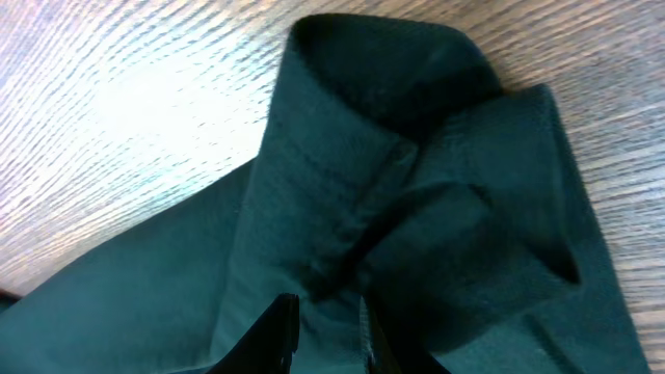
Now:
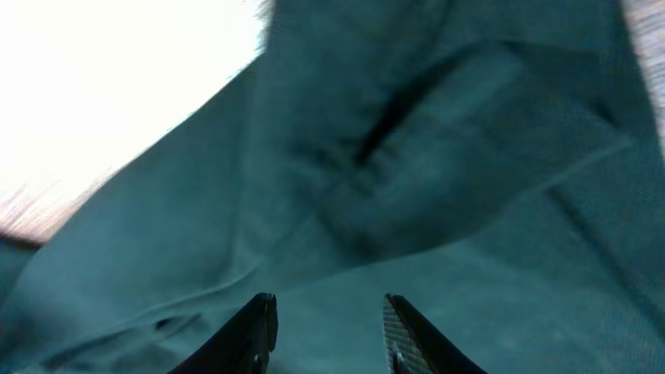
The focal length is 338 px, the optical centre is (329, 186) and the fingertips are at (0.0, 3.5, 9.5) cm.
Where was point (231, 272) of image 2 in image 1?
[210, 352]
